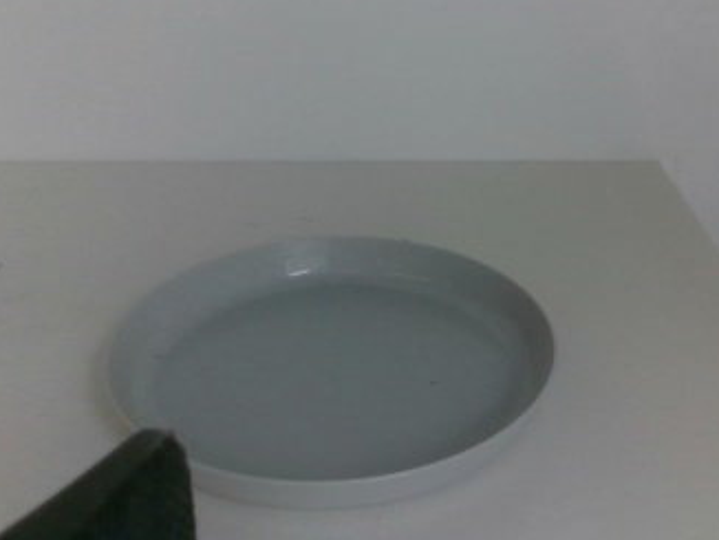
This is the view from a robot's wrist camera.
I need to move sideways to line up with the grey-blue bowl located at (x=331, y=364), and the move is 5.6 centimetres to the left.
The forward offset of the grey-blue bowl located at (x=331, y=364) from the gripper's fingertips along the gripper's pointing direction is 28.8 centimetres.
